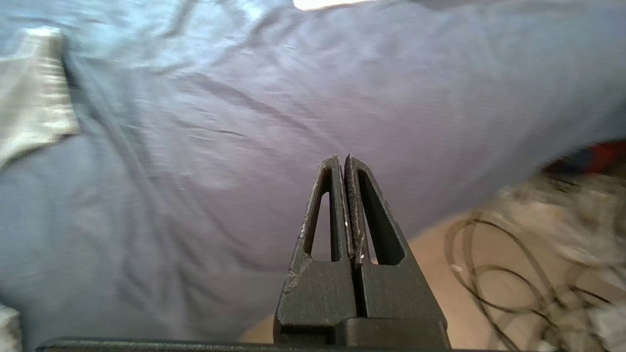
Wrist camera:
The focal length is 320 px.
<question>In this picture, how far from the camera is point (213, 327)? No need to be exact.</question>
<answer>I'd say 0.41m.</answer>
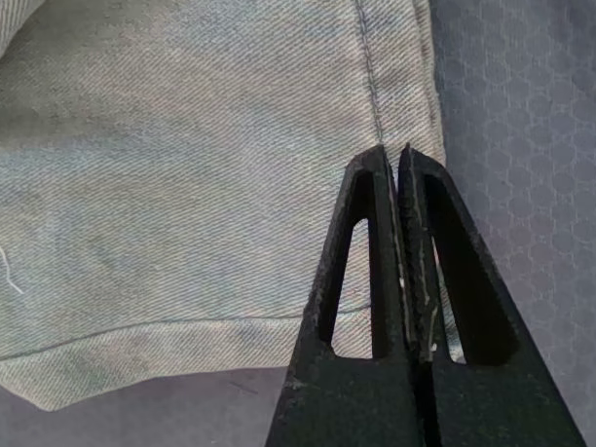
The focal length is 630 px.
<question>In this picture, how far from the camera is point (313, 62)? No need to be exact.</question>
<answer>I'd say 0.19m.</answer>
